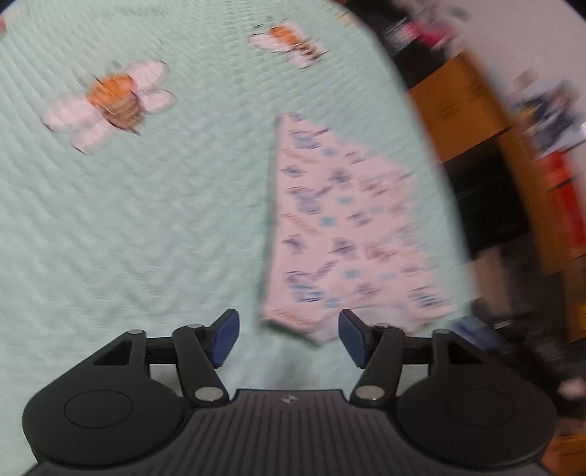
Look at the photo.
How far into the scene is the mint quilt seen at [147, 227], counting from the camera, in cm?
16.8cm
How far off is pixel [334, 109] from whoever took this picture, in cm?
32.9cm
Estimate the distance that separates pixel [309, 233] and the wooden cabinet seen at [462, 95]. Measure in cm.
110.7cm
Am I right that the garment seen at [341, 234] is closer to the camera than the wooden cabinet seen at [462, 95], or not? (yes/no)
yes
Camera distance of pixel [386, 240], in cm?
29.7cm
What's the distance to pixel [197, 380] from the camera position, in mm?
66mm
